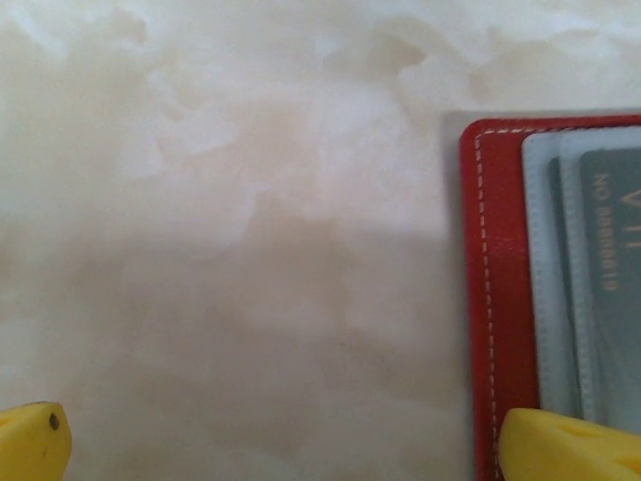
From the wrist cam's point of view, where is the red card holder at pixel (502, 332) relative to the gripper's aim, horizontally and vertically?
(1) 0.05 meters to the right / 0.02 meters up (2) 0.05 meters to the left / 0.02 meters up
Answer: 1
